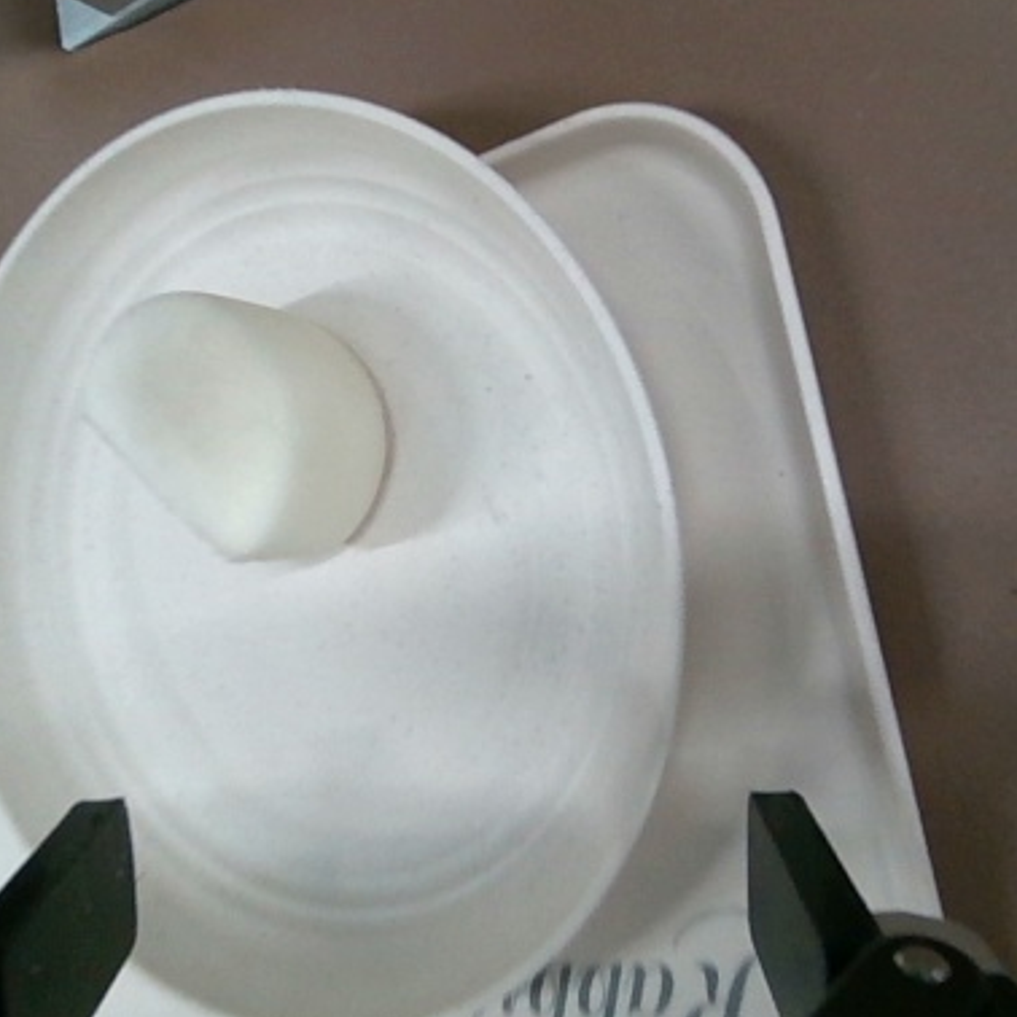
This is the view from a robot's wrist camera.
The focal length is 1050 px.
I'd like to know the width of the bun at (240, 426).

about 2.7 in

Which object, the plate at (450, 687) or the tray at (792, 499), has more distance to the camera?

the plate

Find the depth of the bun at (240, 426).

about 7.6 in

